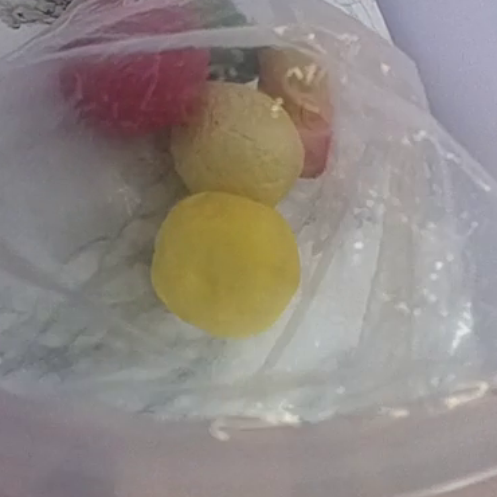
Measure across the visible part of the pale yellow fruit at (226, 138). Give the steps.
Actual size ≈ 7.1 cm
Edge pixels: (173, 130), (303, 152)
Size in the image = sqrt((303 - 173)^2 + (152 - 130)^2) = 132 px
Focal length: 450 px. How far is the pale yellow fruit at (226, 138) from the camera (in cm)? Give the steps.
Depth = focal length * actual size / size in the image = 450 * 7.1 / 132 = 24.2 cm
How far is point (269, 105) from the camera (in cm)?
23.8
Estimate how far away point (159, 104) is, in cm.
22.8
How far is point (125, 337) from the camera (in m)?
0.226
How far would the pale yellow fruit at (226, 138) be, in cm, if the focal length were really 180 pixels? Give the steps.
Depth = focal length * actual size / size in the image = 180 * 7.1 / 132 = 9.7 cm
